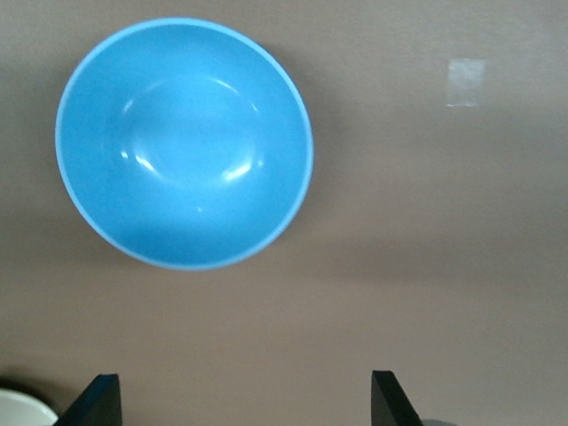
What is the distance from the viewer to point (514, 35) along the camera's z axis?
278 millimetres

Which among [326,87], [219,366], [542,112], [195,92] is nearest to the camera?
[195,92]

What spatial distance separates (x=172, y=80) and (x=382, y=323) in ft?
0.784

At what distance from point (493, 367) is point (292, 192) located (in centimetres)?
26.0

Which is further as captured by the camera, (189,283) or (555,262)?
(555,262)

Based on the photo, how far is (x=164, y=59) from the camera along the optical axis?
23.4 centimetres

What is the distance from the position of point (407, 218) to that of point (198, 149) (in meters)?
0.157

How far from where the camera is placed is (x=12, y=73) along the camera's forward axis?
0.252 metres

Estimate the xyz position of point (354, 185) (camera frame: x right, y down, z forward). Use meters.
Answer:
(0.049, -0.019, 0.300)

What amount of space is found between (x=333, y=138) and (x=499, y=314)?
20.6 centimetres

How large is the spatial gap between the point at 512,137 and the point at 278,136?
17.1 cm

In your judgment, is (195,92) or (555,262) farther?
(555,262)

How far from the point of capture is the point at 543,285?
34.5cm

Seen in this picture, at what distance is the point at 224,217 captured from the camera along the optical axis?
270 mm

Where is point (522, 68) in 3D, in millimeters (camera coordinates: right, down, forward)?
(159, -96, 286)

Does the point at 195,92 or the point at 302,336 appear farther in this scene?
the point at 302,336

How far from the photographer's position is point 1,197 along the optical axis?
0.275m

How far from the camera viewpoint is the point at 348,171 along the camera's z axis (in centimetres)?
29.6

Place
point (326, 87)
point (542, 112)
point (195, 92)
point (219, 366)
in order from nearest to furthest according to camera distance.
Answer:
point (195, 92) → point (326, 87) → point (542, 112) → point (219, 366)

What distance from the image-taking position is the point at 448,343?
35.3 centimetres

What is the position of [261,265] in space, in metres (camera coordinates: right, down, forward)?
(-0.017, 0.039, 0.312)

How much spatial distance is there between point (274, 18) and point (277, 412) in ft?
1.004

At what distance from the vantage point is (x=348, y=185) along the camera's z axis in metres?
0.299
